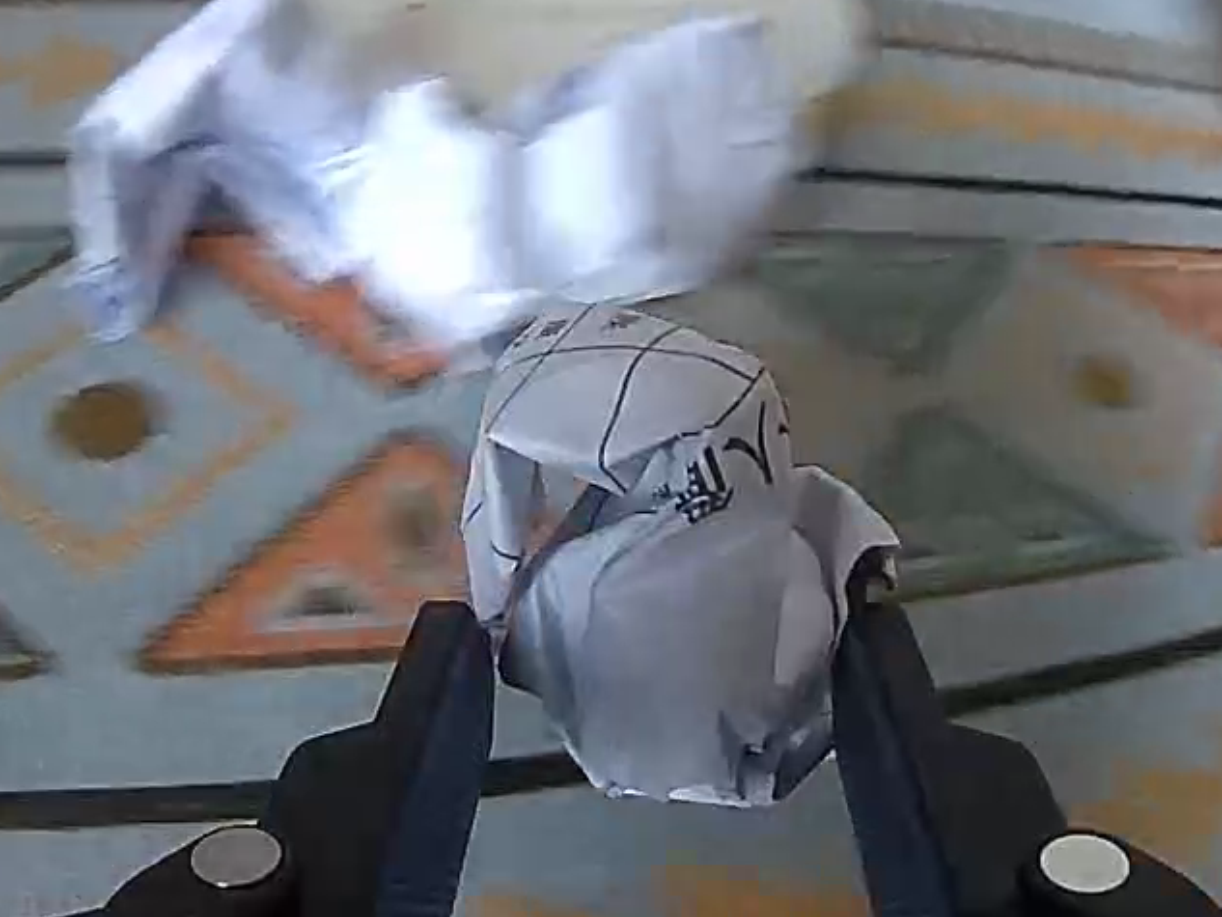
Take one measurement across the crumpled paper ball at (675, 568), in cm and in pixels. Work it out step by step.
Actual size ~ 3.7 cm
Edge pixels: (465, 500), (843, 623)
Size in pixels = sqrt((843 - 465)**2 + (623 - 500)**2) = 398 px
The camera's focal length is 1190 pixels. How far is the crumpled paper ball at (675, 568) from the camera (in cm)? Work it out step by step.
Distance from the camera = focal length * actual size / size in pixels = 1190 * 3.7 / 398 = 11.1 cm
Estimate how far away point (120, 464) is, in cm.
17.2
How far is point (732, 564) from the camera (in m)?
0.10
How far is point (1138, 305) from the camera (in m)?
0.27
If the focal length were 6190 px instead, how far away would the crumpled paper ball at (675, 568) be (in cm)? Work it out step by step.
Distance from the camera = focal length * actual size / size in pixels = 6190 * 3.7 / 398 = 57.5 cm
